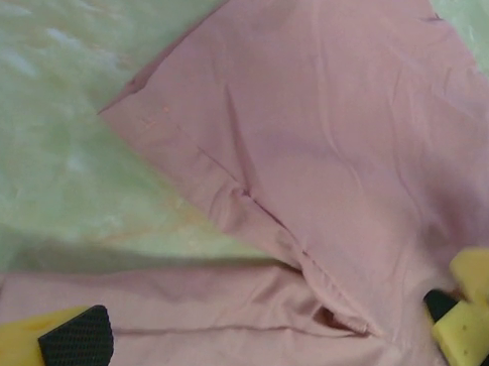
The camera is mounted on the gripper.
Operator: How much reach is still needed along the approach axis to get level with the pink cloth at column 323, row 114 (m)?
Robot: 0.208 m
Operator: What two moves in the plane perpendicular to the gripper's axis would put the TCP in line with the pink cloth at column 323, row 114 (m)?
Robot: 0.015 m right, 0.028 m down
